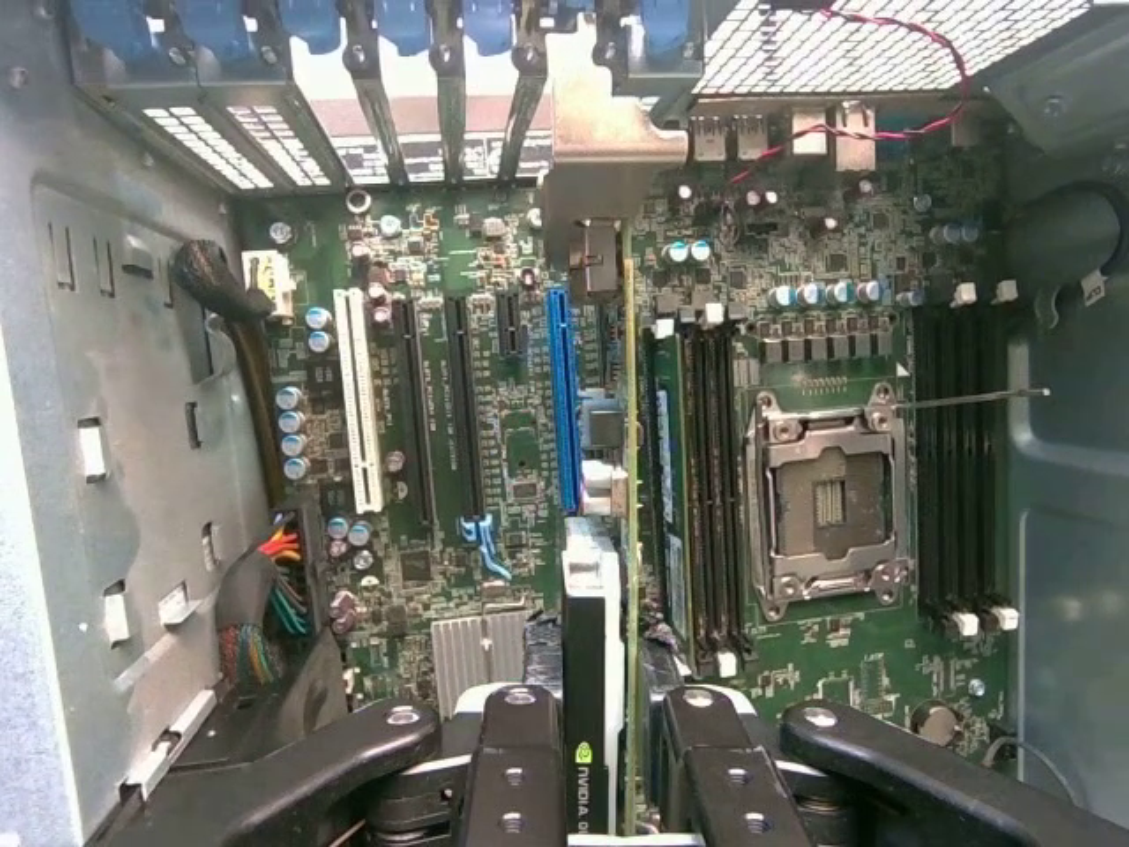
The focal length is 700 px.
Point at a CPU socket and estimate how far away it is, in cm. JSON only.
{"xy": [824, 472], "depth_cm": 30.6}
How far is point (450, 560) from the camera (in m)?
0.289
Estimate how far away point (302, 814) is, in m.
0.083
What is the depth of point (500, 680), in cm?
29.1
